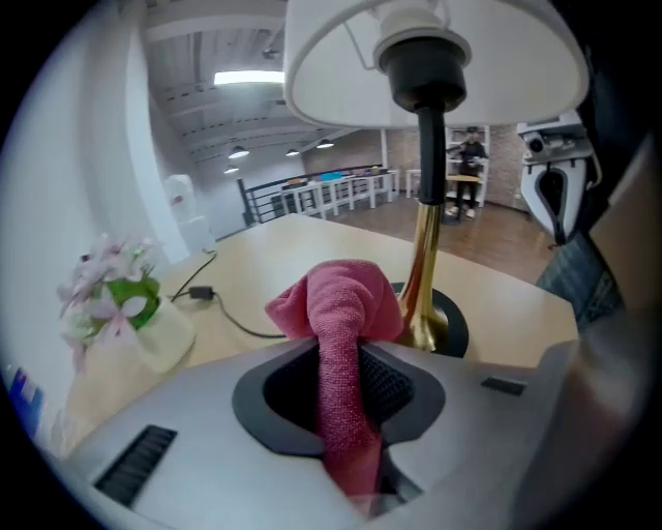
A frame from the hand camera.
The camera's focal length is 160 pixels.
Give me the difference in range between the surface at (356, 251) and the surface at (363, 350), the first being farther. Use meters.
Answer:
0.27
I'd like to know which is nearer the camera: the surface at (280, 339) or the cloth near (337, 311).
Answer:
cloth near (337, 311)
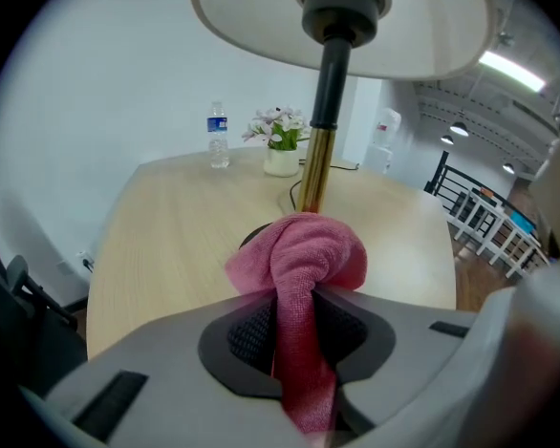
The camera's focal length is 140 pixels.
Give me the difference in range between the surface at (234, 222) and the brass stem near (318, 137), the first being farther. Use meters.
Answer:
0.15
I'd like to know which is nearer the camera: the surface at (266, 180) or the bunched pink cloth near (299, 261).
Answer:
bunched pink cloth near (299, 261)
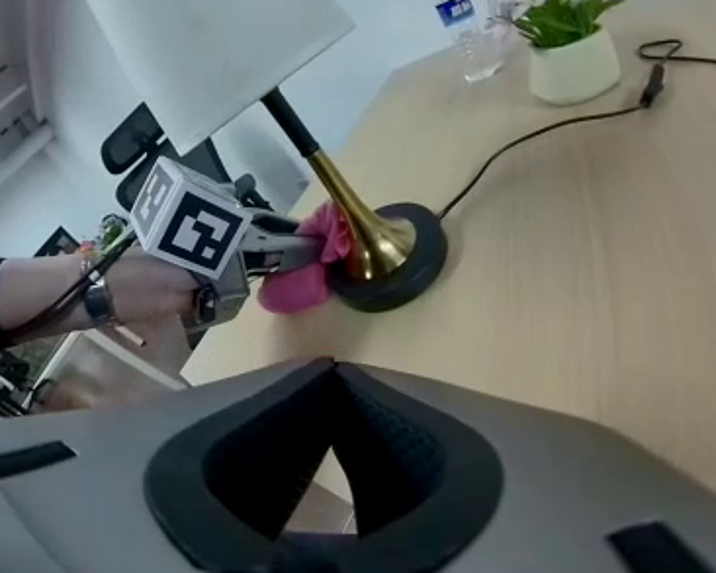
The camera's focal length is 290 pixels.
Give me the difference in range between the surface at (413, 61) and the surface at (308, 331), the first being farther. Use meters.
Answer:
0.42
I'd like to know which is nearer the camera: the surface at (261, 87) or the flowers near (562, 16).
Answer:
surface at (261, 87)
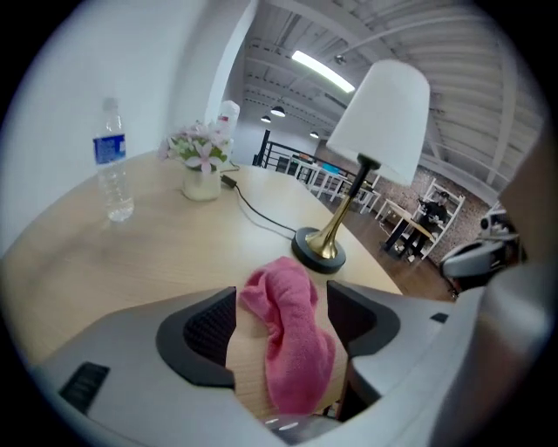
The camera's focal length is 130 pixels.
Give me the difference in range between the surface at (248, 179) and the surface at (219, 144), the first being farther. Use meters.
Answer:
0.33
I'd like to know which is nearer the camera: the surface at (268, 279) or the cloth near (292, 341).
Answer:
cloth near (292, 341)
